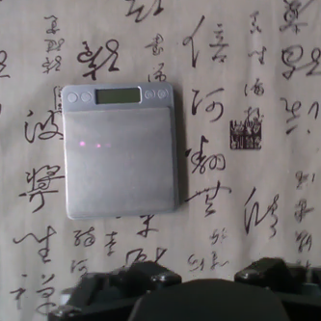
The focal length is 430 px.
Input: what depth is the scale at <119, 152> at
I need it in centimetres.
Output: 40.4
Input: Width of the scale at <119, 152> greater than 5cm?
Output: yes
